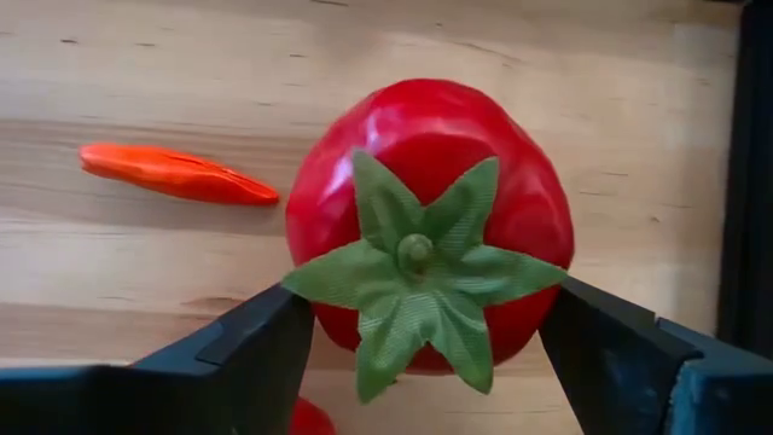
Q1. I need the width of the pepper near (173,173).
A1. Approx. 13 millimetres

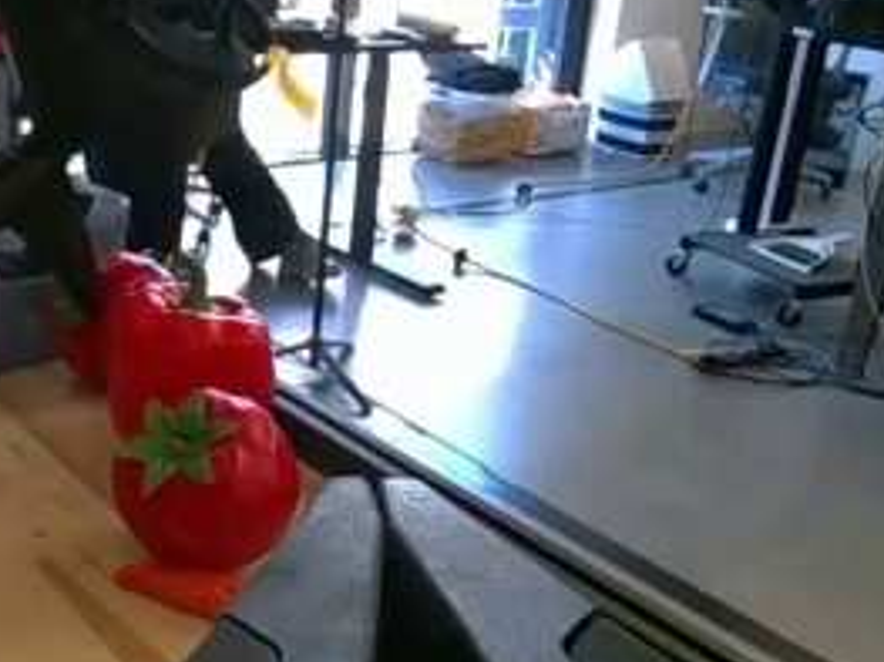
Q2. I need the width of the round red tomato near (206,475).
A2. Approx. 69 millimetres

